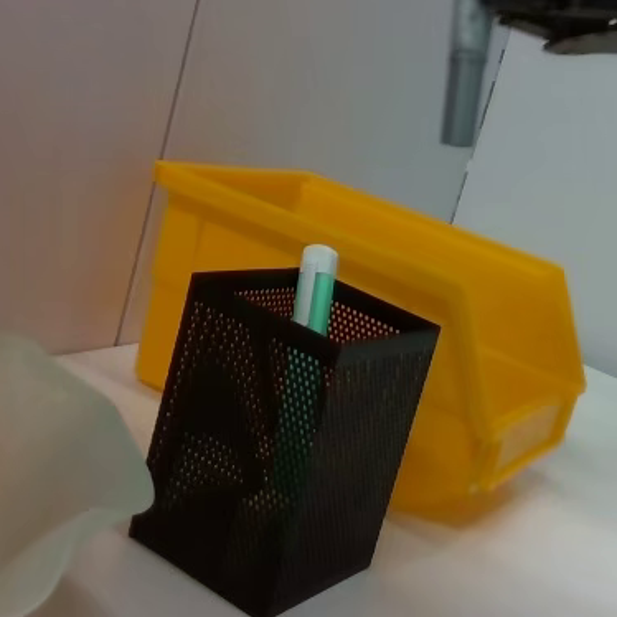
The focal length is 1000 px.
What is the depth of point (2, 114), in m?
0.47
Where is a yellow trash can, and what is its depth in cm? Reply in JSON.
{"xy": [503, 385], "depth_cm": 57.2}
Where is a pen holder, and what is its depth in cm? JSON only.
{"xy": [284, 423], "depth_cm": 35.7}
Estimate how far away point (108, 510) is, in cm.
29.4
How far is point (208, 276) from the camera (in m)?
0.38
